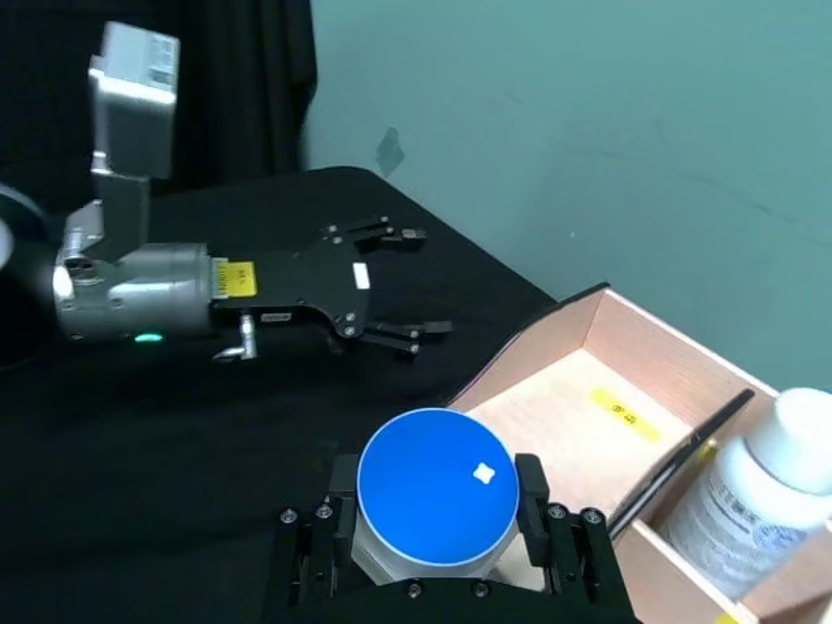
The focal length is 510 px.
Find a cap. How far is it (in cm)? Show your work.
Pixel: (789, 445)
Edges: (789, 390), (789, 485)
Size in pixels = 485 - 390 = 95 px
True size ~ 3.7 cm
Distance = focal length * true size / size in pixels = 510 * 3.7 / 95 = 19.9 cm
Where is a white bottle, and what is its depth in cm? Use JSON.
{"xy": [761, 499], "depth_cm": 20.3}
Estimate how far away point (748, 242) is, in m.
0.406
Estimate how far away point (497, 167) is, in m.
0.600
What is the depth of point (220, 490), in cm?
35.1
